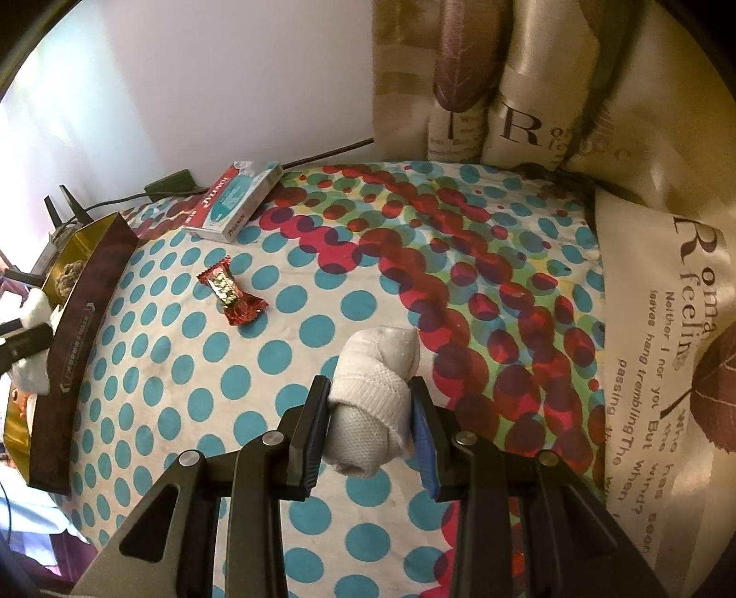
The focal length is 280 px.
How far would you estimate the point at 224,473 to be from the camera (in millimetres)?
66

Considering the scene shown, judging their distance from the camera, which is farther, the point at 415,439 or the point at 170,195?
the point at 170,195

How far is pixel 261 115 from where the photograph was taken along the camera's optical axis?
0.800 ft

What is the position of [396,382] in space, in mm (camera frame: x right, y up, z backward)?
(11, -26, -103)

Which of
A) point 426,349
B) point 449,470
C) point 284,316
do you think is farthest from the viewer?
point 284,316

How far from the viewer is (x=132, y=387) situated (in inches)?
6.66

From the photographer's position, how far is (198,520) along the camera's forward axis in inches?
1.85

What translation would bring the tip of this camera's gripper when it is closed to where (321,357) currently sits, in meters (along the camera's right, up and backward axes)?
(-0.029, 0.009, -0.043)

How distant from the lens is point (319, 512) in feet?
0.408

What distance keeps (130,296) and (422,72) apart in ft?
1.211

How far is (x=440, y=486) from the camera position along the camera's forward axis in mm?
63

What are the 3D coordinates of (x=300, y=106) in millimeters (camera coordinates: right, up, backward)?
(-71, 221, -238)

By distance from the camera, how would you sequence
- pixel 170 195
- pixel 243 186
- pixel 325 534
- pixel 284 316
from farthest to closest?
pixel 170 195 > pixel 243 186 > pixel 284 316 > pixel 325 534

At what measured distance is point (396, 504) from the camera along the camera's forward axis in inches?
4.87

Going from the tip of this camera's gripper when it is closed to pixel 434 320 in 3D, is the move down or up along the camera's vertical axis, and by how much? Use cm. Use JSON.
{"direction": "up", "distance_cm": 3.2}

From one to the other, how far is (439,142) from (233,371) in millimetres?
276

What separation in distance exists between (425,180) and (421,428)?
0.794ft

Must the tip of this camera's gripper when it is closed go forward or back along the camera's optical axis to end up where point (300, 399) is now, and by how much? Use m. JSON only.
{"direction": "forward", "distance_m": 0.030}

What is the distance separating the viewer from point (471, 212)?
0.231 metres

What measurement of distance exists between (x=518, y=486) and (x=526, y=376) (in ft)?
0.335

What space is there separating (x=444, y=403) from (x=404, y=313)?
0.063 meters

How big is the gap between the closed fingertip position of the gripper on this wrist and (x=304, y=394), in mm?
51

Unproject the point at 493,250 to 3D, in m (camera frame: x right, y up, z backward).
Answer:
(0.101, 0.050, -0.206)

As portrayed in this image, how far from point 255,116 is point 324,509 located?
1.193 ft

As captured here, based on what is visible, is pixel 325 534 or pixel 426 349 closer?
pixel 325 534

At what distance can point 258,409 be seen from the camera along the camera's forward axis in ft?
0.518
